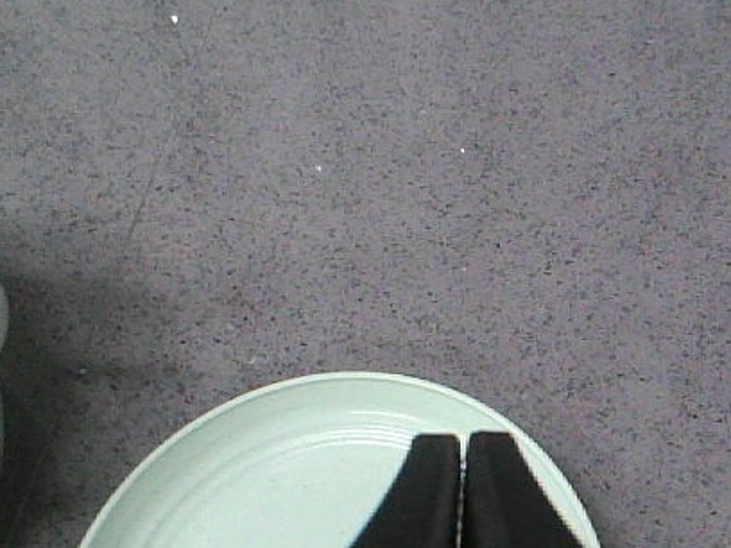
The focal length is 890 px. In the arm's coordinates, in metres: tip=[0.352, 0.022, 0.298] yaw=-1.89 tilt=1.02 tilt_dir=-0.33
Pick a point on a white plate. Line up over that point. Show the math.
White plate: at (228, 523)
Going straight down, the gripper lands: below the image
Error right in the image: about -0.086 m
Error up in the image: about 0.087 m
Image right, in the arm's axes = (cos(yaw), sin(yaw)) = (cos(-1.89), sin(-1.89)) = (-0.314, -0.949)
Image up, in the arm's axes = (-sin(yaw), cos(yaw)) = (0.949, -0.314)
Move = error right * image right + error up * image up = -0.086 * (-0.314, -0.949) + 0.087 * (0.949, -0.314) = (0.110, 0.054) m
Target = tip + move = (0.352, 0.022) + (0.110, 0.054) = (0.462, 0.076) m
Distance to move = sqrt(0.110^2 + 0.054^2) = 0.123 m
Lined up before the move (within 0.02 m)? 0.123 >= 0.02, so no
